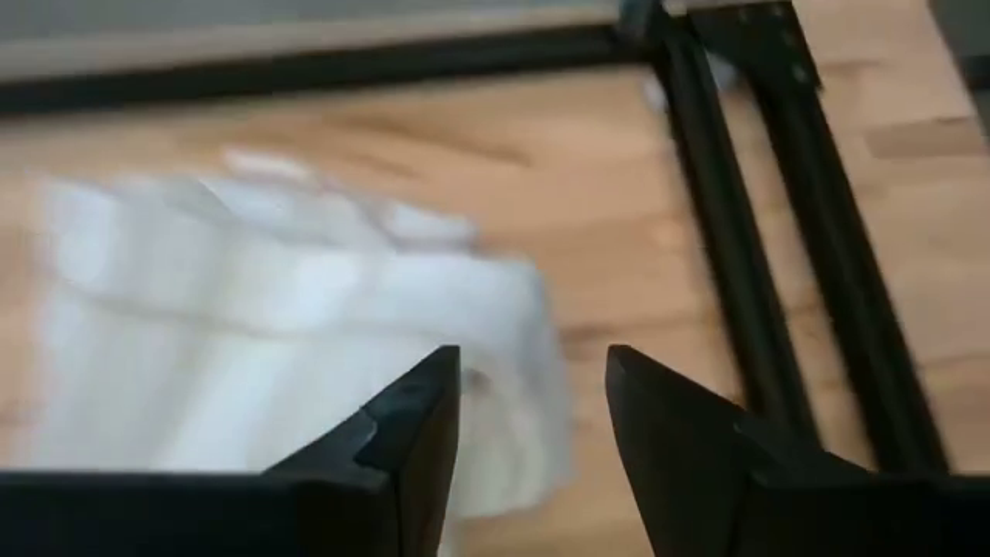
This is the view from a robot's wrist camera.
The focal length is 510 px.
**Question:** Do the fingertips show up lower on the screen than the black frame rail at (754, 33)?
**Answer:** yes

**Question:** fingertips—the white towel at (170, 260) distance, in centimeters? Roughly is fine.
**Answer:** 21 cm

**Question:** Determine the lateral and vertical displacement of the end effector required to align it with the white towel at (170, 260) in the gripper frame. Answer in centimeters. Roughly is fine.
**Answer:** 16 cm to the left, then 2 cm down

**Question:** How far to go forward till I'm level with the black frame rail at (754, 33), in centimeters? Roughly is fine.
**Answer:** 20 cm

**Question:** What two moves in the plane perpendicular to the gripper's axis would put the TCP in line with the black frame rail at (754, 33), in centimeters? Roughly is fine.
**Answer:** 13 cm to the right, then 8 cm up

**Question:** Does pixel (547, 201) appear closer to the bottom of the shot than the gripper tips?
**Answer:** no

